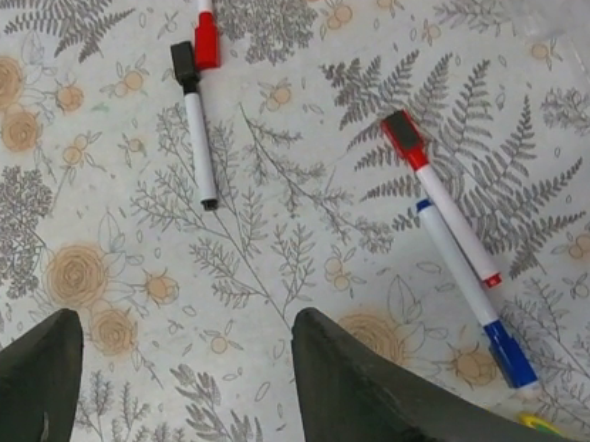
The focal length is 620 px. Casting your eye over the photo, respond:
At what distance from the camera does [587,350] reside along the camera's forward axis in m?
0.328

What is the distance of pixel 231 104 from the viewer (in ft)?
1.220

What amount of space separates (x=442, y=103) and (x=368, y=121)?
0.040 meters

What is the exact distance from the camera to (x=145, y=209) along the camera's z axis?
1.189 ft

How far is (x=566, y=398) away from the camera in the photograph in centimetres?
32.4

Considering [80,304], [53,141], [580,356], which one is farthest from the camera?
[53,141]

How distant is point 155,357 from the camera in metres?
0.344

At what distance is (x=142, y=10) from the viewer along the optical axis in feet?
1.281

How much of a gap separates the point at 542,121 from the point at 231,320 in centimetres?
19.8

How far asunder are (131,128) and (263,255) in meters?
0.116

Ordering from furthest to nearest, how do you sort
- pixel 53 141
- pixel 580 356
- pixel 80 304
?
1. pixel 53 141
2. pixel 80 304
3. pixel 580 356

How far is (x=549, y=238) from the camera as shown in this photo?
34.1 centimetres

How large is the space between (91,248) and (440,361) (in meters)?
0.207

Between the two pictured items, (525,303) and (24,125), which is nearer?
(525,303)

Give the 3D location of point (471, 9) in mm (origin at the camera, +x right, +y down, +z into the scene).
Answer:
(96, -118, 370)

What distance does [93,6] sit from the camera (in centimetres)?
39.4

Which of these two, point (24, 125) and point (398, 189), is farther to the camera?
point (24, 125)

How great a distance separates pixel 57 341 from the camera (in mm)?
117

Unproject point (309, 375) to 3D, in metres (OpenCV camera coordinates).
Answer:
(0.003, 0.033, 0.132)

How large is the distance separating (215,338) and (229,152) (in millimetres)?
109

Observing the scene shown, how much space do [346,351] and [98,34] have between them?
0.341m

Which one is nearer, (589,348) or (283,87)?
(589,348)

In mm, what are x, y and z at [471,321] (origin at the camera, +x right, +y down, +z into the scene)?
(89, 53, 335)
